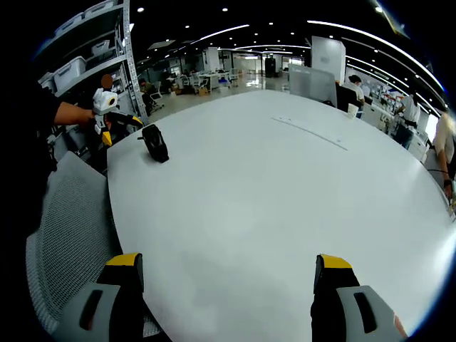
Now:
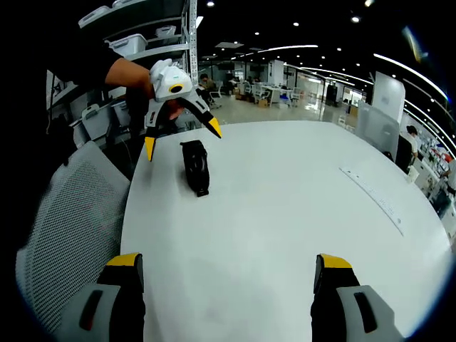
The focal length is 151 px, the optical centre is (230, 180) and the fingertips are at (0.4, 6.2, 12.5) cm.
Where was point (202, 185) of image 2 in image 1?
[163, 154]
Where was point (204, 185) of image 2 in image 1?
[164, 154]
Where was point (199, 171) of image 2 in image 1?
[158, 144]
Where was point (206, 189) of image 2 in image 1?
[166, 156]
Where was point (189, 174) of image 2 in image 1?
[152, 150]
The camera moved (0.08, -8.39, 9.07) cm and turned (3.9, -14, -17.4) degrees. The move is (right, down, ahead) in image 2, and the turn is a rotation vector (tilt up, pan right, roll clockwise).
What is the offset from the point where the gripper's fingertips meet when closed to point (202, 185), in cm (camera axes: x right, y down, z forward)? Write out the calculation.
Match in image 1: (163, 154)
Lens distortion: too large to triangulate
Estimated depth ≈ 29.8 cm
Right of the camera = (x - centre x) × depth / focal length = (202 - 230) × 29.8 / 151 = -5.5 cm
Down from the camera = (y - centre y) × depth / focal length = (185 - 180) × 29.8 / 151 = 1.0 cm
From the fingertips = (right, down, depth) - fingertips = (-5.5, 1.0, 29.8) - (0.4, 6.2, 12.5) = (-5.9, -5.2, 17.3) cm
Would the fingertips close on that exact spot? no
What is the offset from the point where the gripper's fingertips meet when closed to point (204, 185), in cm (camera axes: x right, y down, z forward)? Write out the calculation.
Match in image 1: (164, 154)
Lens distortion: too large to triangulate
Estimated depth ≈ 29.9 cm
Right of the camera = (x - centre x) × depth / focal length = (204 - 230) × 29.9 / 151 = -5.1 cm
Down from the camera = (y - centre y) × depth / focal length = (185 - 180) × 29.9 / 151 = 1.0 cm
From the fingertips = (right, down, depth) - fingertips = (-5.1, 1.0, 29.9) - (0.4, 6.2, 12.5) = (-5.5, -5.2, 17.4) cm
Would the fingertips close on that exact spot? no
